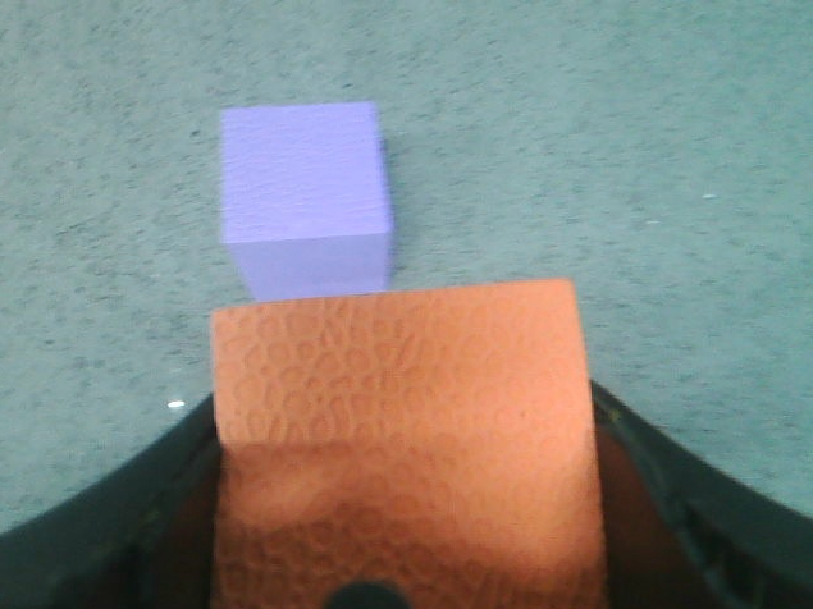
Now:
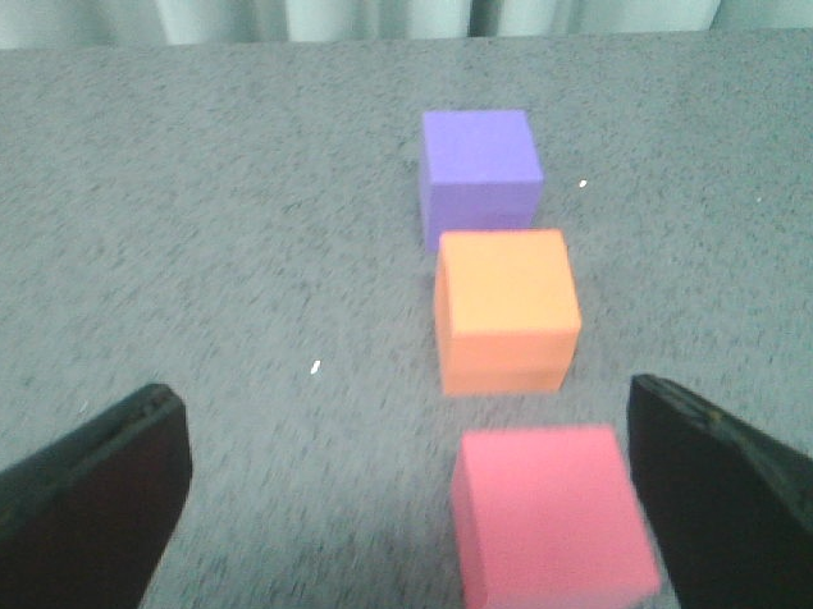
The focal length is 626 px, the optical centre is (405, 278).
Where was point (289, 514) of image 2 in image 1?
out of view
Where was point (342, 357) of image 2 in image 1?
hidden
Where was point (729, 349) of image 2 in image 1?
hidden
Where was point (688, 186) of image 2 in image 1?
[620, 182]
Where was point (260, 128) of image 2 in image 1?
[35, 101]
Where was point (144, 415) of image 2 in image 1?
on the gripper
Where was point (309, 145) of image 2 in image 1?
[103, 128]
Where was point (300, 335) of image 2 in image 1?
[66, 448]
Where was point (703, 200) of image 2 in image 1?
[638, 204]
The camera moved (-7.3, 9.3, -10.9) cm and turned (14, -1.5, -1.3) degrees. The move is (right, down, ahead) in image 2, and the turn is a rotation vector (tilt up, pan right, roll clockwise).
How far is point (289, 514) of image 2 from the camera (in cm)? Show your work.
Match in image 1: out of view, so can't triangulate
Estimated depth ≈ 28.3 cm
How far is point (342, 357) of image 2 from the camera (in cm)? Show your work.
Match in image 1: hidden, so can't triangulate
Estimated depth ≈ 33.3 cm
